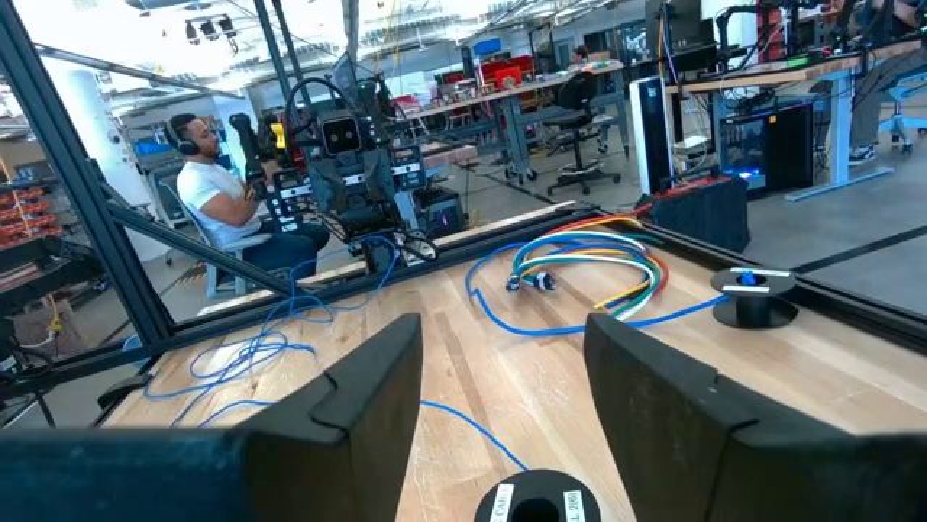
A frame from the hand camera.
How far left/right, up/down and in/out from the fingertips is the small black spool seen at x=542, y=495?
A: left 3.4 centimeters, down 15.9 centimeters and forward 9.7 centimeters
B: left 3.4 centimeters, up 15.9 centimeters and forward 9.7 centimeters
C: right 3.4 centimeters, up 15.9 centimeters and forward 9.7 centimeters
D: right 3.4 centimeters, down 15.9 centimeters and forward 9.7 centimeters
D: right 3.4 centimeters, down 15.9 centimeters and forward 9.7 centimeters
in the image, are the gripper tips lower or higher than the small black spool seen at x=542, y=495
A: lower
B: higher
B: higher
